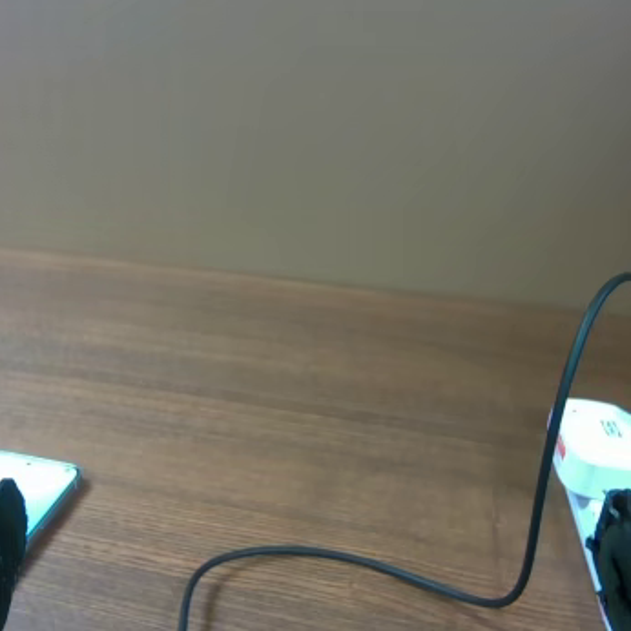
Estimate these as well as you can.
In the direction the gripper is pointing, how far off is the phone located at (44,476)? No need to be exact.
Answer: 20cm or so.
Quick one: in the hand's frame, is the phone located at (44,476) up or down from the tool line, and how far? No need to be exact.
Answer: It's 17cm down in the gripper's frame.
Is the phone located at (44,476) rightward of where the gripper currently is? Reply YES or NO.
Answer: NO
